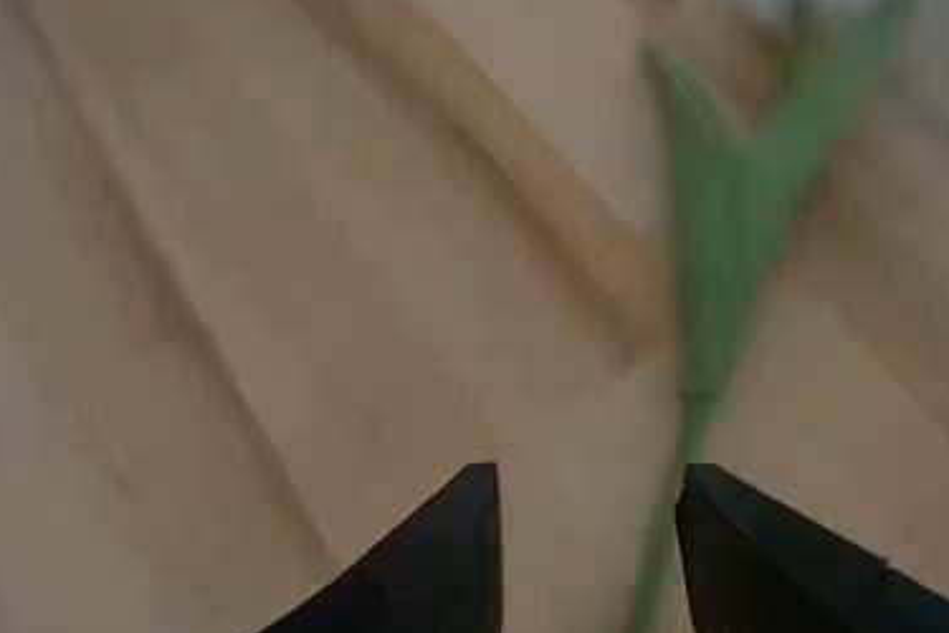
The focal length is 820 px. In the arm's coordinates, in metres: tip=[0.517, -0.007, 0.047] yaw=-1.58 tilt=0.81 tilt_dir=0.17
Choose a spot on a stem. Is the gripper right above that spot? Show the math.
Stem: at (654, 578)
Spot straight below the gripper: (626, 569)
Offset right in the picture: about 0.006 m
Offset up in the picture: about -0.002 m
Picture right, in the arm's axes = (cos(yaw), sin(yaw)) = (cos(-1.58), sin(-1.58)) = (-0.009, -1.000)
Picture up, in the arm's axes = (-sin(yaw), cos(yaw)) = (1.000, -0.009)
Move = offset right * picture right + offset up * picture up = 0.006 * (-0.009, -1.000) + (-0.002) * (1.000, -0.009) = (-0.002, -0.006) m
Goal = tip + move = (0.517, -0.007) + (-0.002, -0.006) = (0.515, -0.013) m
Length of the move = sqrt((-0.002)^2 + (-0.006)^2) = 0.006 m
Lined up (within 0.02 m)? 0.006 < 0.02, so yes
